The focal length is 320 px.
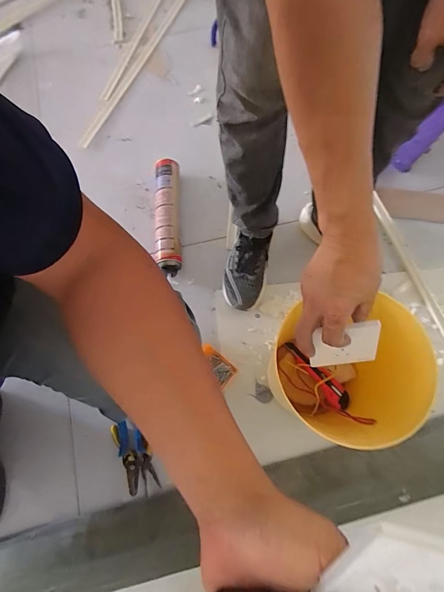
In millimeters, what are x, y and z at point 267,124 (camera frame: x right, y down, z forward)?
(66, -249, 471)

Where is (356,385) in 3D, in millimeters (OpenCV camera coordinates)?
(264, 176, 636)

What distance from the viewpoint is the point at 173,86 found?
948 millimetres

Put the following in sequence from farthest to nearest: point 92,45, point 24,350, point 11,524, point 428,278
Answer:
point 92,45 > point 428,278 > point 11,524 > point 24,350

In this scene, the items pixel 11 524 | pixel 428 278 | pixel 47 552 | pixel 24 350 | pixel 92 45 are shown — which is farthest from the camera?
pixel 92 45

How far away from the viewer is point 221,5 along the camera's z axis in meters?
0.363

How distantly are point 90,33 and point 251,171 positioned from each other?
2.795ft

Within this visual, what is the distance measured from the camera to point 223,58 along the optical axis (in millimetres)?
400

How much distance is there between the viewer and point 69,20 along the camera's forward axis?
3.211 ft

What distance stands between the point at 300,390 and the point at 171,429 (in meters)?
0.450

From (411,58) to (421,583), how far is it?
53.0cm

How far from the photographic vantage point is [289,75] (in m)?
0.245

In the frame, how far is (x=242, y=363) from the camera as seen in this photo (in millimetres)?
727

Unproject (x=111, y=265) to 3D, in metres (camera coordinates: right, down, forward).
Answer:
(-0.091, -0.025, 0.265)

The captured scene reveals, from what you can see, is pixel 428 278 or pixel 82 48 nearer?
pixel 428 278

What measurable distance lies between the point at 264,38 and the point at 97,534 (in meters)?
0.776

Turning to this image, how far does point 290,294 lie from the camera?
760mm

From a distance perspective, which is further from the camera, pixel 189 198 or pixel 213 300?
pixel 189 198

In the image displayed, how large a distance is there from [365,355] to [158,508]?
0.464 m

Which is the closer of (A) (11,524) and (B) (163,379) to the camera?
(B) (163,379)

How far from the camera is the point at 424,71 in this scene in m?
0.419

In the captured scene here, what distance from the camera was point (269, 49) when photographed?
13.69 inches

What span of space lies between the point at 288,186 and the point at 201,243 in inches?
10.93
